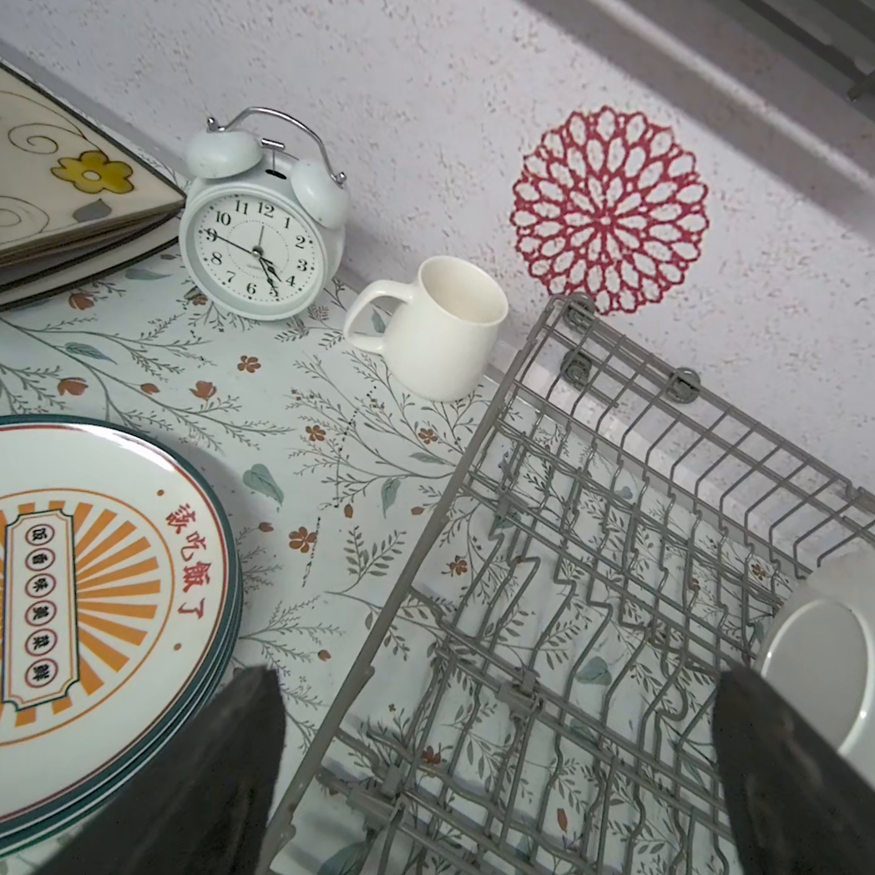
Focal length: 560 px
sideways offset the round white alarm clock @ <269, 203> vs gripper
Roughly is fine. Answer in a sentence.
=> The sideways correction needed to align the end effector with the round white alarm clock @ <269, 203> is 168 mm to the left.
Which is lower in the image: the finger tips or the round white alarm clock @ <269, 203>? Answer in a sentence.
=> The finger tips are lower in the image.
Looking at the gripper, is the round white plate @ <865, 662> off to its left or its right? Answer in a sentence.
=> Relative to the gripper, the round white plate @ <865, 662> is on the right.
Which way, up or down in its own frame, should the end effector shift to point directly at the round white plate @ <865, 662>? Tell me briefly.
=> It's down.
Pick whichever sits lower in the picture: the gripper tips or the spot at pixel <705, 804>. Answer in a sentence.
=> The spot at pixel <705, 804> is lower in the picture.
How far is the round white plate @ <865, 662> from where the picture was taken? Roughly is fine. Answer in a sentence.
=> From the viewpoint of this photo, the round white plate @ <865, 662> is 310 mm away.
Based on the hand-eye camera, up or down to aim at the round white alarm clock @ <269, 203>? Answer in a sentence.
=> To point right at the round white alarm clock @ <269, 203>, the image-frame shift for the gripper is up.
